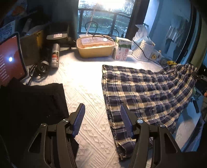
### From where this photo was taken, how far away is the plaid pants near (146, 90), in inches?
9.3 inches.

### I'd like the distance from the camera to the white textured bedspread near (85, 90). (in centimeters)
21.2 centimeters.

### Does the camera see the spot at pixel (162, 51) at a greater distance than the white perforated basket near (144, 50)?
Yep.

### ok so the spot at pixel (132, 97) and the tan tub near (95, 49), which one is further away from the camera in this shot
The tan tub near (95, 49).

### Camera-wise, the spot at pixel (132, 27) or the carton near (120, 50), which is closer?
The carton near (120, 50).

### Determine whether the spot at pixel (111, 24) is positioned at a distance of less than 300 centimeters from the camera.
Yep.

